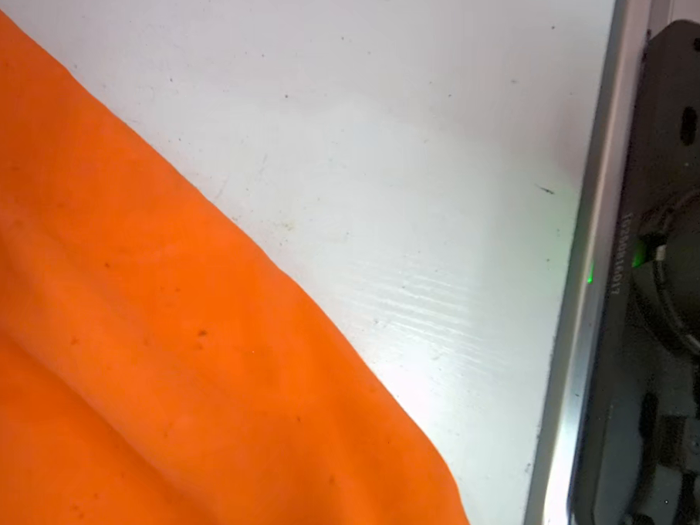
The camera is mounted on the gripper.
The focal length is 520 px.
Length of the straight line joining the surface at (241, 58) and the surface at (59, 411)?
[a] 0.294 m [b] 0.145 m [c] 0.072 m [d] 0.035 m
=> [b]
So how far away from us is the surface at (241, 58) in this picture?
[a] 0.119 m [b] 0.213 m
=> [b]
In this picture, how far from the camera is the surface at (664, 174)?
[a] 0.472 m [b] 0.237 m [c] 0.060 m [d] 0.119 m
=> [b]
